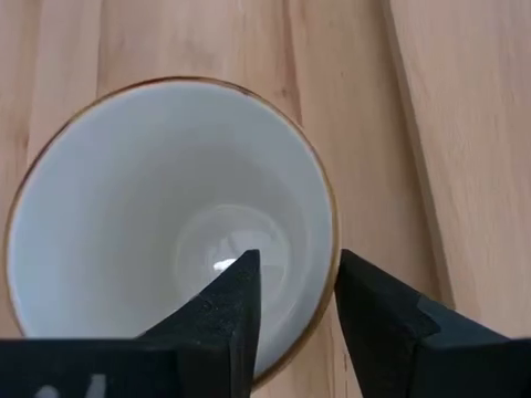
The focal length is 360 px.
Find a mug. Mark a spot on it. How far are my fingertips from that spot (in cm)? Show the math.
Where the fingertips would meet: at (301, 262), depth ~ 10.9 cm
Mug: at (175, 180), depth ~ 13.8 cm
Forward = object depth - fingertip depth = 13.8 - 10.9 = 2.9 cm
Right of the fingertips ~ -4.6 cm
Down from the fingertips ~ -2.6 cm
Straight-line distance = sqrt(forward**2 + right**2 + down**2) = sqrt(2.9**2 + (-4.6)**2 + (-2.6)**2) = 6.0 cm
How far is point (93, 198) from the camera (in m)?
0.12
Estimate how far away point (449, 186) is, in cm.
18.1
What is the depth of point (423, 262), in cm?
21.3
